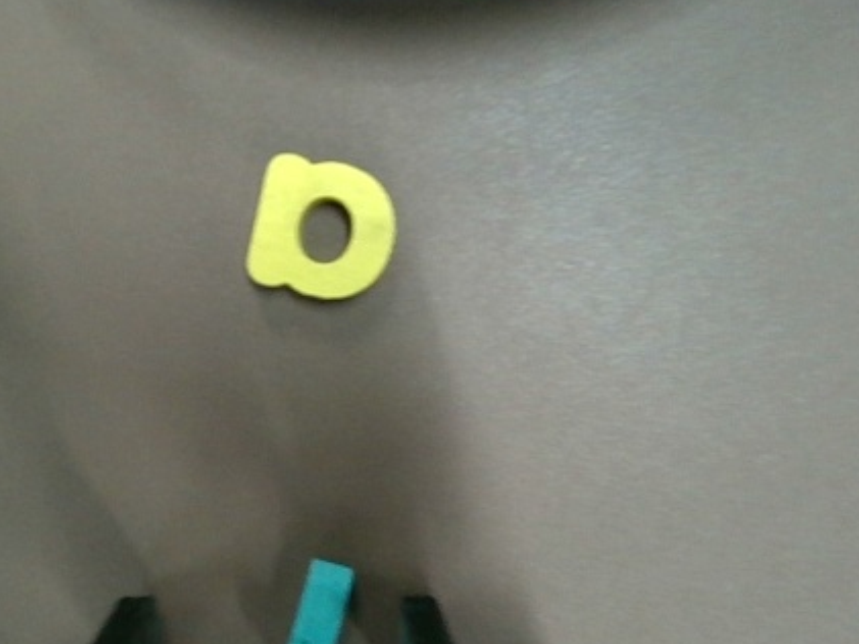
i need the depth for the yellow-green letter
In cm, please.
14.1 centimetres
I'd like to know the width of the yellow-green letter. In cm, please.
2.5 centimetres
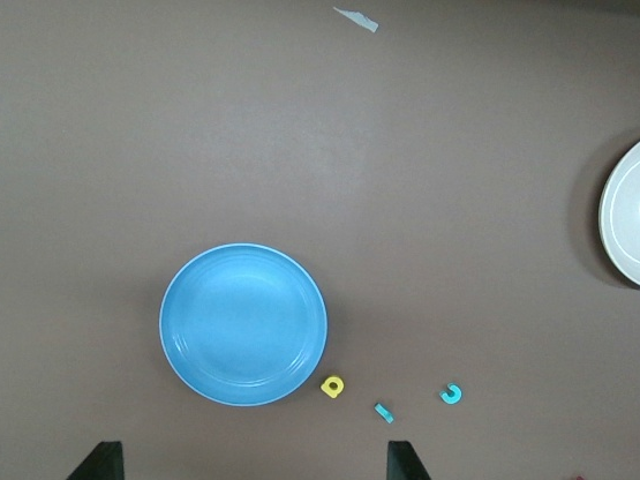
i need the depth for the blue plate
In cm, please.
54.7 centimetres
I'd like to know the width of the blue plate. In cm, please.
19.7 centimetres
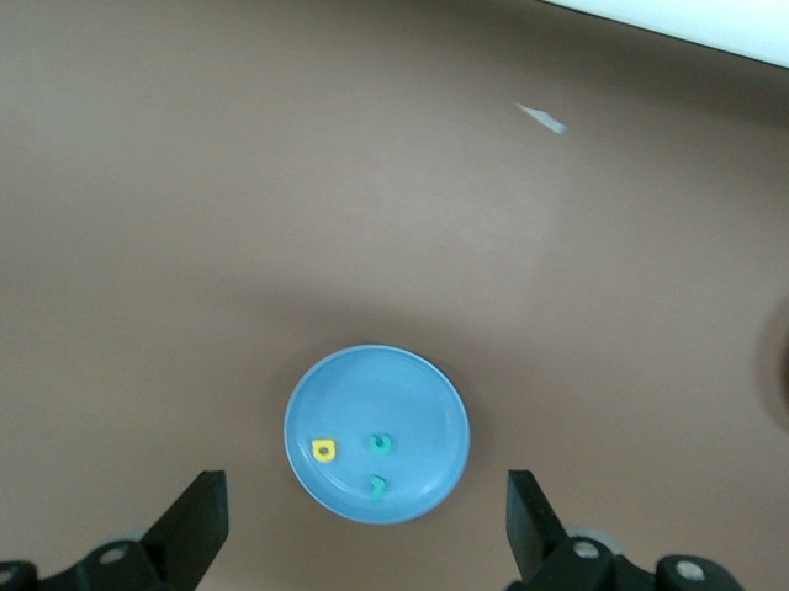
i need the depth for the blue plate
In cm, please.
52.9 centimetres
